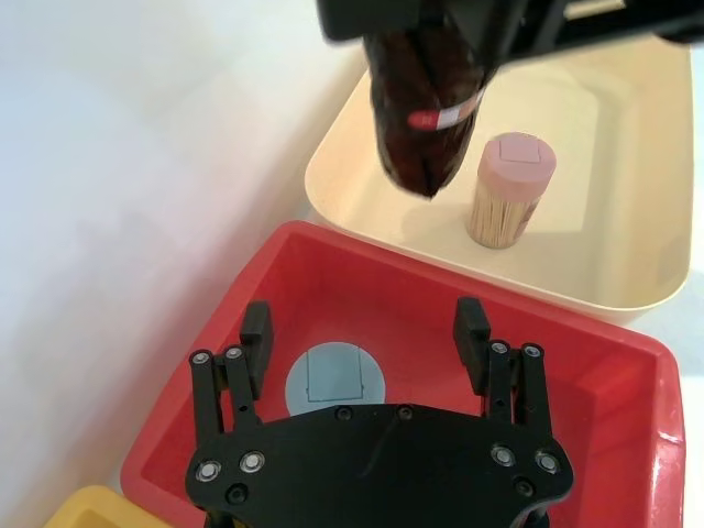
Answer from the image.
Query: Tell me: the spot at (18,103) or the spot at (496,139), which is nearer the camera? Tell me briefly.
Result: the spot at (18,103)
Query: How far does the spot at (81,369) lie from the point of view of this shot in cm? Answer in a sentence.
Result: The spot at (81,369) sits about 21.3 centimetres away.
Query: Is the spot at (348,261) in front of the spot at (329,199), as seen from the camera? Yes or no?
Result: Yes.
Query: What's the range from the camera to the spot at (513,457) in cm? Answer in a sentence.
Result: I'd estimate 10.4 centimetres.
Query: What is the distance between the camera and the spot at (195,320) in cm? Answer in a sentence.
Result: The depth is 29.7 centimetres.
